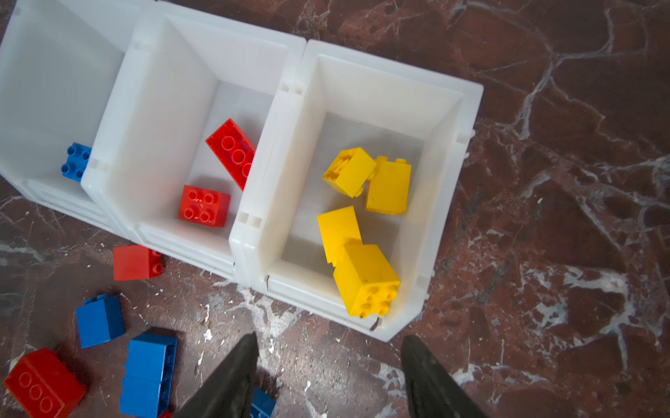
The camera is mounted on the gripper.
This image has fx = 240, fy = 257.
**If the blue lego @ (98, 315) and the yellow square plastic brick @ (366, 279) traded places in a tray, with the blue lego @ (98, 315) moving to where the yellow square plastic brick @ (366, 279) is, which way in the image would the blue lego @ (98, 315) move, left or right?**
right

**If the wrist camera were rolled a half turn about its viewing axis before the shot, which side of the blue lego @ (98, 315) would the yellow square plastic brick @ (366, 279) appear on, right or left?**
left

